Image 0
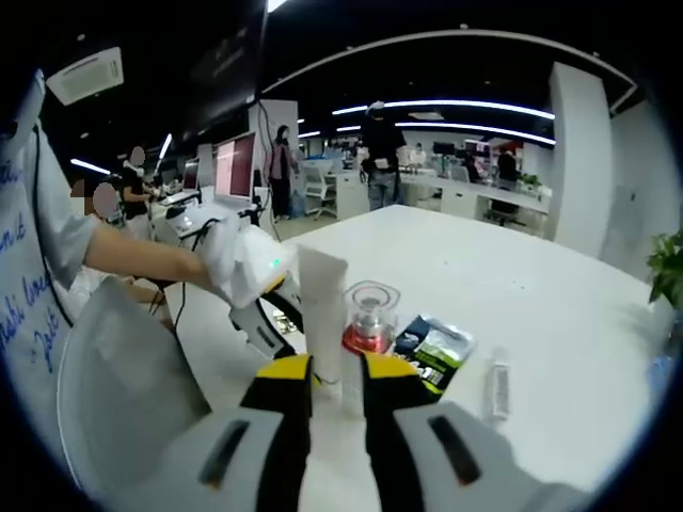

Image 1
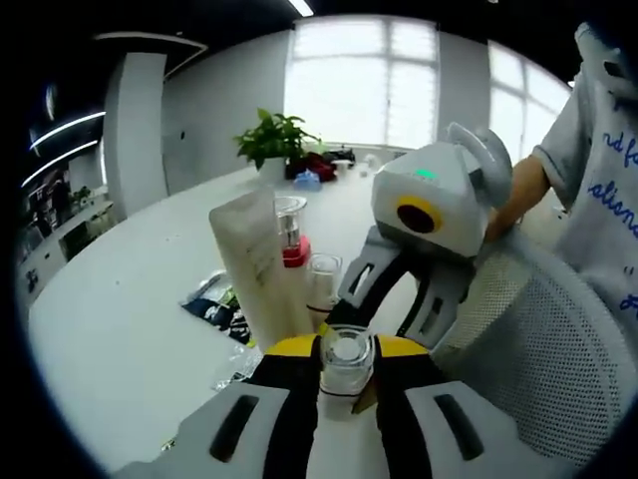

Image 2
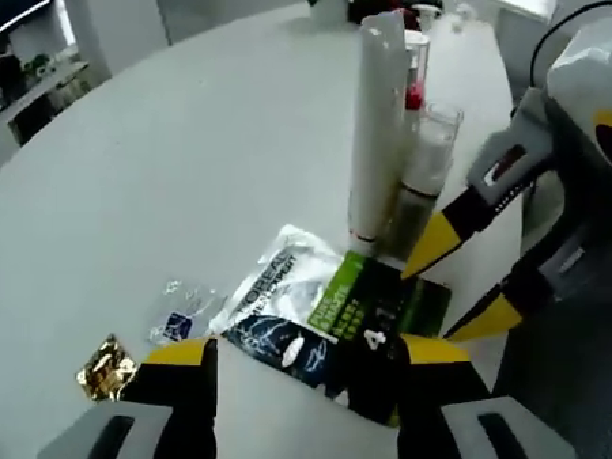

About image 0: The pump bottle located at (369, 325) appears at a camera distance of 0.16 m.
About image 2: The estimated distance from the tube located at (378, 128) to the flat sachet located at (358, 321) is 0.14 m.
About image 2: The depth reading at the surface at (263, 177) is 0.31 m.
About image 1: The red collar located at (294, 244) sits 0.17 m from the camera.
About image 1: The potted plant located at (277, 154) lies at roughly 0.85 m from the camera.
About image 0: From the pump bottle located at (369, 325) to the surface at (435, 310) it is 0.27 m.
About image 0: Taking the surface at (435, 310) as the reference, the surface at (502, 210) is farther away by 2.09 m.
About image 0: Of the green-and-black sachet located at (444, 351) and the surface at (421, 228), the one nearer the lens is the green-and-black sachet located at (444, 351).
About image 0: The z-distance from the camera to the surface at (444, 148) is 4.13 m.
